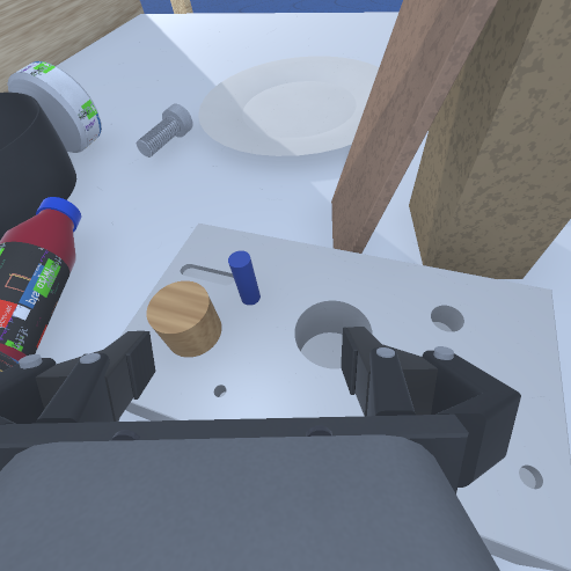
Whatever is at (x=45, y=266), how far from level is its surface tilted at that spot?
66 degrees

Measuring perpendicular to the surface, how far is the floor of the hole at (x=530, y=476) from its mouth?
0.5 centimetres

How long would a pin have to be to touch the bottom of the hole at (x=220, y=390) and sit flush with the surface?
1.0 centimetres

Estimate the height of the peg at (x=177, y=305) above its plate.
2.5 centimetres

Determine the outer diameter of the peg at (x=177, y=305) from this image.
3.0 centimetres

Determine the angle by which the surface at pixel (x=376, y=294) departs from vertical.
90 degrees

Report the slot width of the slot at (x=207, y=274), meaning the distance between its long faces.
0.9 centimetres

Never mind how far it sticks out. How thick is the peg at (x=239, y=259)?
1.1 centimetres

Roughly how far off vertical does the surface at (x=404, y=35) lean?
15 degrees

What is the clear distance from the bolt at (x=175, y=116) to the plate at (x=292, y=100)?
0.8 centimetres

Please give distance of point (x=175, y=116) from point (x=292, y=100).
14.3 centimetres

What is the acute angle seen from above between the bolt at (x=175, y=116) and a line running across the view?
64 degrees

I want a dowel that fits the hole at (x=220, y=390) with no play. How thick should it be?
0.6 centimetres

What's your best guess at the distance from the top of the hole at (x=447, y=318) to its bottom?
1.7 centimetres

